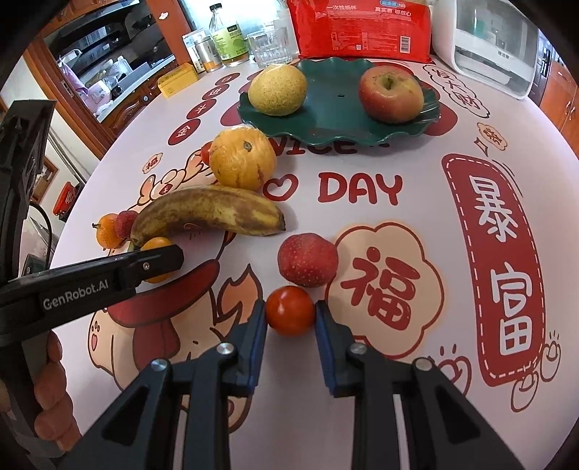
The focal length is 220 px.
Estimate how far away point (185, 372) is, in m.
0.065
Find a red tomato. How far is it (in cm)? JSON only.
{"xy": [290, 310], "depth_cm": 10.9}
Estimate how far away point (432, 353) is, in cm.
10.5
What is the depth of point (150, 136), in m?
0.308
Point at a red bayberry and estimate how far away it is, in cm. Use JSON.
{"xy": [308, 260], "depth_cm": 11.5}
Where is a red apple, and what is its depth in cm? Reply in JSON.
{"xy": [391, 94], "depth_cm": 14.8}
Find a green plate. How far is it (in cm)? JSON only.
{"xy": [336, 126], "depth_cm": 19.5}
